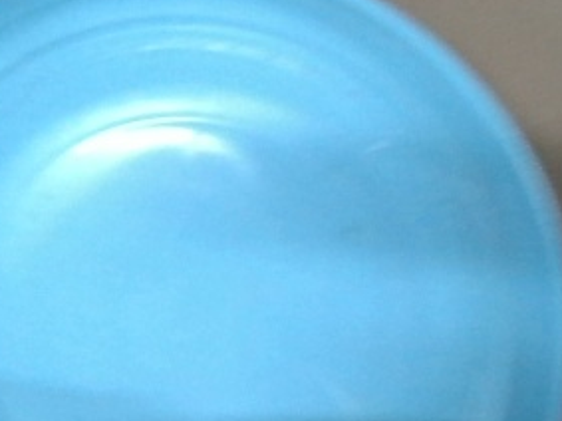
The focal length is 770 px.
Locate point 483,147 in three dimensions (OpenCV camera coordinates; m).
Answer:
(0.048, -0.015, 0.188)

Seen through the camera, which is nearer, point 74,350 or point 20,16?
point 20,16

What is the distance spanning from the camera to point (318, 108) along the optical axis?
0.658 ft

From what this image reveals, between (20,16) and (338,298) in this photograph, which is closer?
(20,16)

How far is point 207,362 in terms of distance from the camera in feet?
0.699

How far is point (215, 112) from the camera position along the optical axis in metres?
0.203

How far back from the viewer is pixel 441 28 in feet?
0.661

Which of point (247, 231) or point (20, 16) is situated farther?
point (247, 231)

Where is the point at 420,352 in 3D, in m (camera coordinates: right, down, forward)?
(0.038, 0.039, 0.211)

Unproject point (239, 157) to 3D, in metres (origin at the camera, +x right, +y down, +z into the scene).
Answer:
(-0.011, -0.013, 0.205)

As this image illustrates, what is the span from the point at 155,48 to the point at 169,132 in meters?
0.021

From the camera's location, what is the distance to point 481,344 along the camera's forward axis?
206 millimetres

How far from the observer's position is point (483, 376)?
0.206 meters

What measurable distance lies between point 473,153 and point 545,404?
6.6cm

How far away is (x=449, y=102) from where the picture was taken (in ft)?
0.608

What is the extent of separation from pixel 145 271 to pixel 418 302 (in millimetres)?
75

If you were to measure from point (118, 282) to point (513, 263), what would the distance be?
0.105 meters

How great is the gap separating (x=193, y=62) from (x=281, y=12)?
0.086 ft

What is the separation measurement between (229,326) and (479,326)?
0.068 metres

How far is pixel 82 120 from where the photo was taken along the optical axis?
0.667 ft

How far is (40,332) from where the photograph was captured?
8.39 inches
